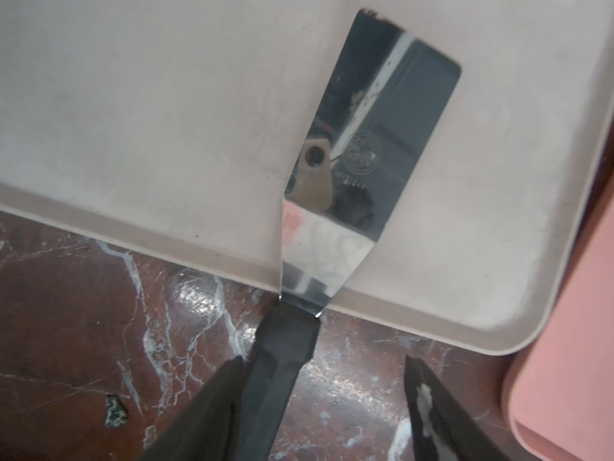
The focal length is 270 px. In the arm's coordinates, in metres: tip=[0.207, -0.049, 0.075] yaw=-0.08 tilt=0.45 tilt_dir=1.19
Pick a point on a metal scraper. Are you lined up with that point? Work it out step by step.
Metal scraper: pixel (391, 85)
Spot straight below the gripper: (309, 321)
Gap right in the picture: about 0.044 m
Gap up in the picture: about 0.117 m
Picture right, in the arm's axes = (cos(yaw), sin(yaw)) = (cos(-0.08), sin(-0.08)) = (0.997, -0.080)
Picture up, in the arm's axes = (-sin(yaw), cos(yaw)) = (0.080, 0.997)
Move = gap right * picture right + gap up * picture up = 0.044 * (0.997, -0.080) + 0.117 * (0.080, 0.997) = (0.053, 0.113) m
Target = tip + move = (0.207, -0.049) + (0.053, 0.113) = (0.260, 0.064) m
Length of the move = sqrt(0.053^2 + 0.113^2) = 0.125 m
Lined up (within 0.02 m)? 0.125 >= 0.02, so no
